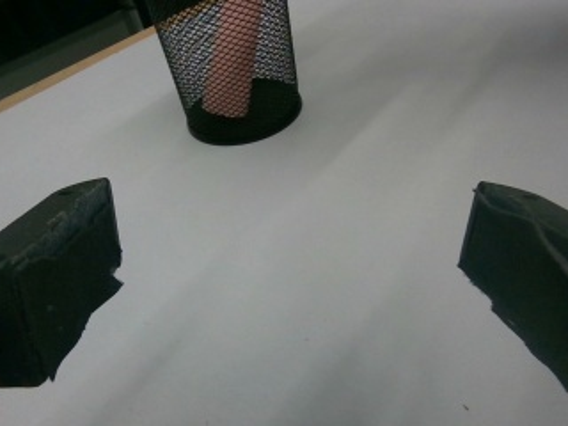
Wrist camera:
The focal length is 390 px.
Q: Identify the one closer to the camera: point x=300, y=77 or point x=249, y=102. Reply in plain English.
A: Between point x=300, y=77 and point x=249, y=102, the lens is nearest to point x=249, y=102.
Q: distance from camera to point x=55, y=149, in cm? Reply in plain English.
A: The camera sees point x=55, y=149 at a depth of 28.3 cm.
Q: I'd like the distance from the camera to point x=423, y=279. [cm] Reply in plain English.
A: From the lens, point x=423, y=279 is about 15.9 cm away.
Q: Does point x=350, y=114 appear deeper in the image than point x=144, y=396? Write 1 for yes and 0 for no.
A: 1
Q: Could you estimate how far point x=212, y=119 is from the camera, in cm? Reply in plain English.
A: Looking through the camera, point x=212, y=119 is about 25.6 cm away.
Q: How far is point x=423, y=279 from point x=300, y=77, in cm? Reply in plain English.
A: The segment joining point x=423, y=279 and point x=300, y=77 has a length of 20.6 cm.
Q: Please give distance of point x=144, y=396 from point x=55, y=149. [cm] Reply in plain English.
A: The segment joining point x=144, y=396 and point x=55, y=149 has a length of 22.3 cm.
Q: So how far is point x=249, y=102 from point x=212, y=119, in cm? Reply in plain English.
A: The direct distance between point x=249, y=102 and point x=212, y=119 works out to 2.8 cm.
